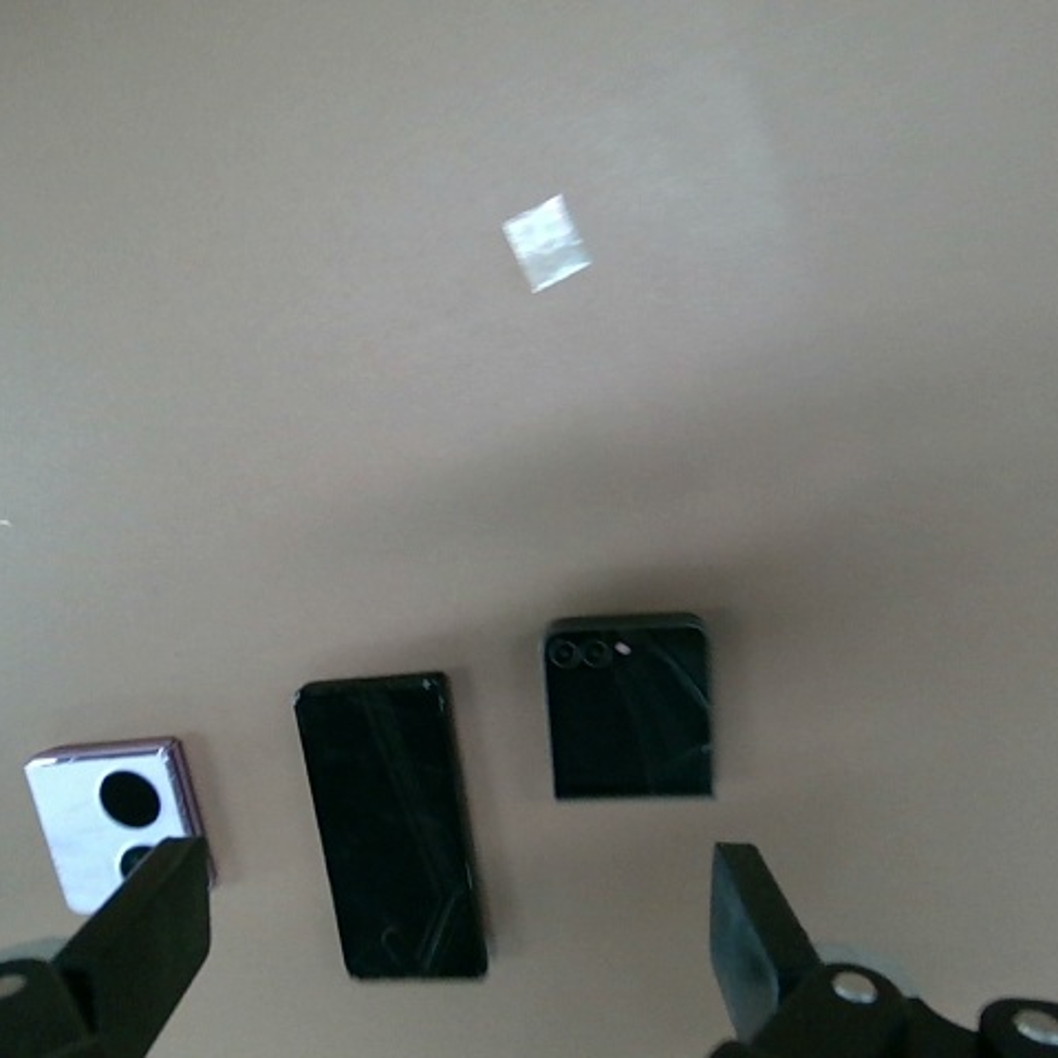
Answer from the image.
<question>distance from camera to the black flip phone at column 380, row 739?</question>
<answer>I'd say 392 millimeters.</answer>
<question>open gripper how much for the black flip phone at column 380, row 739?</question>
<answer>Around 69 millimeters, I'd say.</answer>
